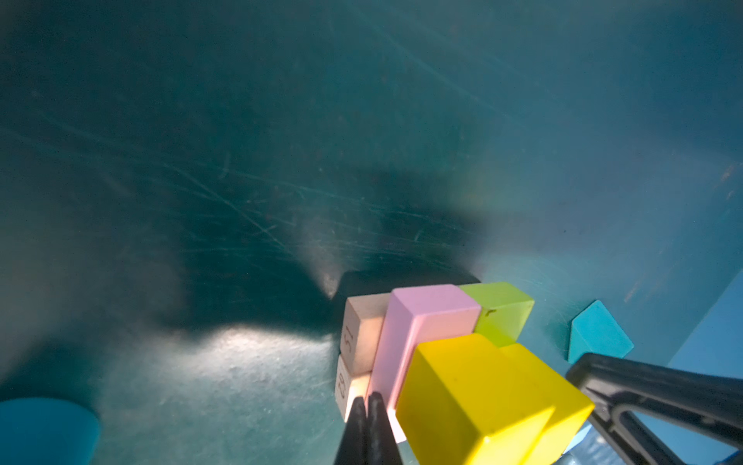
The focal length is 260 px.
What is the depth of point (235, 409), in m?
0.102
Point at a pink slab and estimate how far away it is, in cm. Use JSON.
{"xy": [429, 312], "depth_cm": 8.0}
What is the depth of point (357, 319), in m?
0.092
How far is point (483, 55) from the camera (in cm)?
8.3
